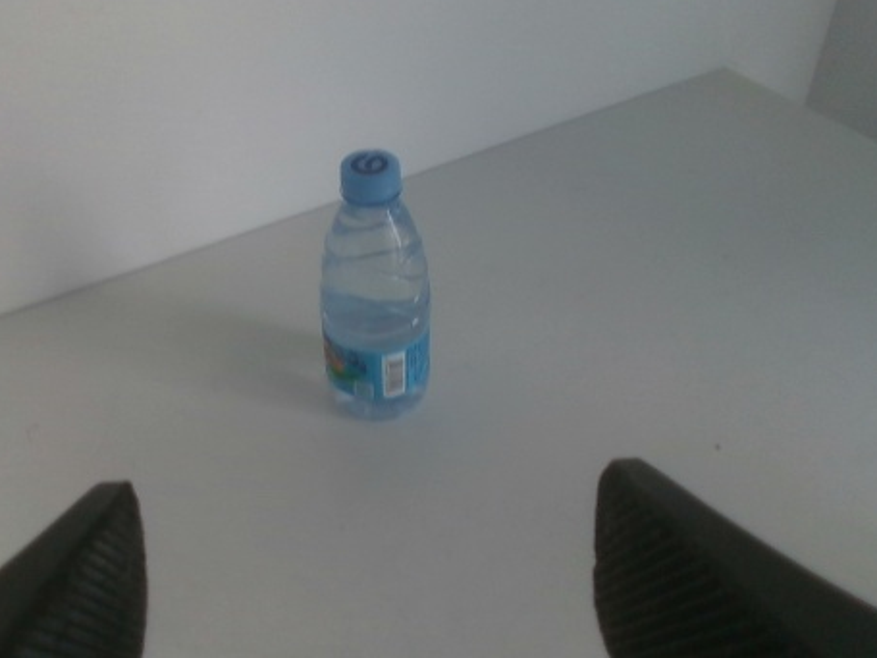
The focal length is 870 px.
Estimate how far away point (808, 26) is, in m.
0.90
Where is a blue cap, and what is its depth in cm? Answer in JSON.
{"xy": [369, 166], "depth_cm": 46.0}
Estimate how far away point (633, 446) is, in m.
0.51
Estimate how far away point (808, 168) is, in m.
0.73
